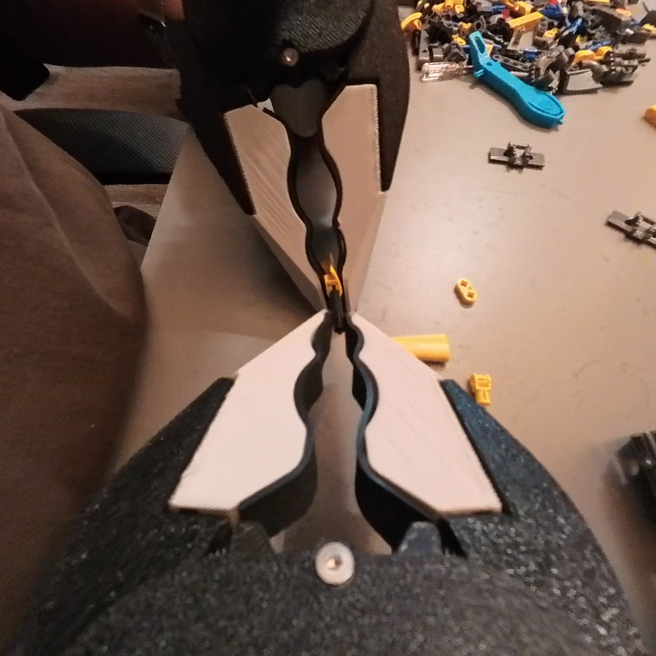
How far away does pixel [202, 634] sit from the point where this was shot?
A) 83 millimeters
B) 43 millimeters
B
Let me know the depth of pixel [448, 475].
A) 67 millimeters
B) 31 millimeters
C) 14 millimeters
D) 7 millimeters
A
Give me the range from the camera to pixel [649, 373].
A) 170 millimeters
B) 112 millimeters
A
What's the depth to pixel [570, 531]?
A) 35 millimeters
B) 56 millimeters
B
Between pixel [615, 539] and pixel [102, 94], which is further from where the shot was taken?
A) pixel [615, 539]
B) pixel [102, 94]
B
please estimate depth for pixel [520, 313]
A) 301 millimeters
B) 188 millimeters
B
